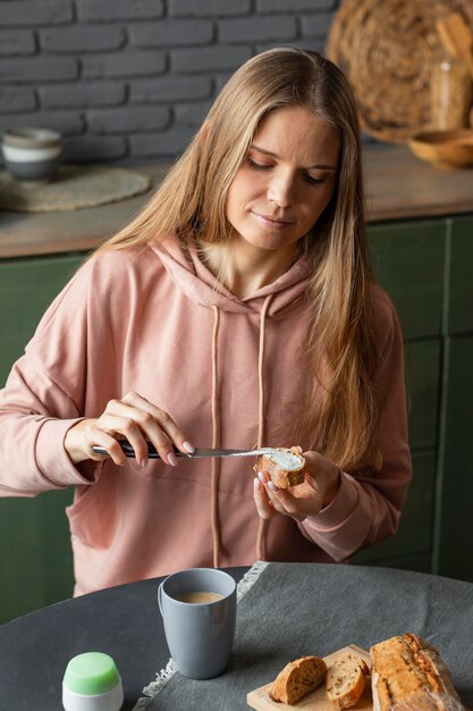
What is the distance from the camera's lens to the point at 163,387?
5.15 feet

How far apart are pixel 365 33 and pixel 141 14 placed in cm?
59

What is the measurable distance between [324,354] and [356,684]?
1.91 ft

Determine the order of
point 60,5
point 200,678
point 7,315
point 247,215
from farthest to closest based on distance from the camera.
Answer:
point 60,5 → point 7,315 → point 247,215 → point 200,678

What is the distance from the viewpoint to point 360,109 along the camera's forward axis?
2812 millimetres

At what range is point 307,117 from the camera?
1.41 meters

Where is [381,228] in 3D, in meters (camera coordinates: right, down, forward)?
(0.31, -0.27, 2.30)

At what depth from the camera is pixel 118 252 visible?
157 centimetres

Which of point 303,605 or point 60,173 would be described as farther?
point 60,173

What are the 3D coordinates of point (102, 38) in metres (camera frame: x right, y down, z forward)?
(-0.32, -0.76, 2.56)

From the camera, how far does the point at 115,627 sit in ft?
4.09

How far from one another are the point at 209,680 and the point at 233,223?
0.63 meters

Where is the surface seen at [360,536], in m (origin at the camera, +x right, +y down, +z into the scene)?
(0.17, 0.25, 1.49)

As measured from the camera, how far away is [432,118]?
2812mm

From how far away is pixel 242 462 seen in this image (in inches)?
62.7

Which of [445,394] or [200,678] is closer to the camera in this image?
[200,678]

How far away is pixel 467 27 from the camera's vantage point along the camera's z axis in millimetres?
2736

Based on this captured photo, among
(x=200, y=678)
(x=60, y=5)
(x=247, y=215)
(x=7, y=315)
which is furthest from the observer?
(x=60, y=5)

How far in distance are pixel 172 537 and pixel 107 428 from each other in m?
0.37

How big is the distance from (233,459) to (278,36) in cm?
152

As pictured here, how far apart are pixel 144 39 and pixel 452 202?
86cm

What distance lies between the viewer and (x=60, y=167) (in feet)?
8.55

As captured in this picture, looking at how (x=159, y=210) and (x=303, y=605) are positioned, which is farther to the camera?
(x=159, y=210)
